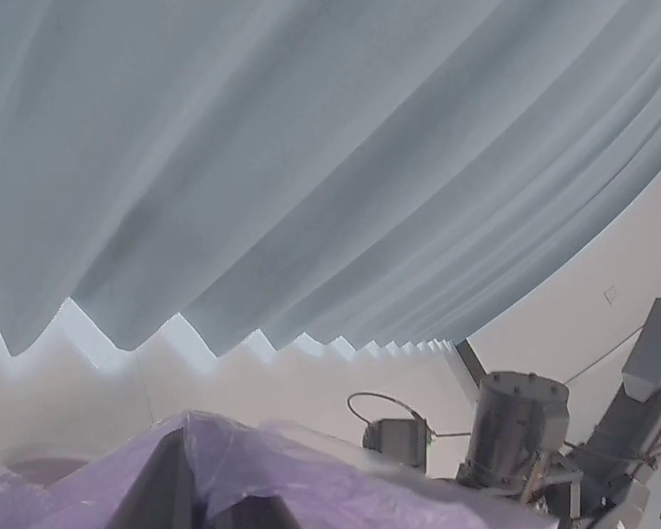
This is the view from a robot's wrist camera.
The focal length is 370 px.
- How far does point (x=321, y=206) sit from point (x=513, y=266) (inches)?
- 41.2in
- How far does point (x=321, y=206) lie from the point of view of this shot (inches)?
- 21.4in
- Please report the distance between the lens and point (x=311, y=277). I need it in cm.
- 59.4cm
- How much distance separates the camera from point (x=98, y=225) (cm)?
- 27.1cm
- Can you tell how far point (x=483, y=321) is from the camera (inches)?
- 86.7in
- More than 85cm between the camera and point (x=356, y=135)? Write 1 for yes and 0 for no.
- 0
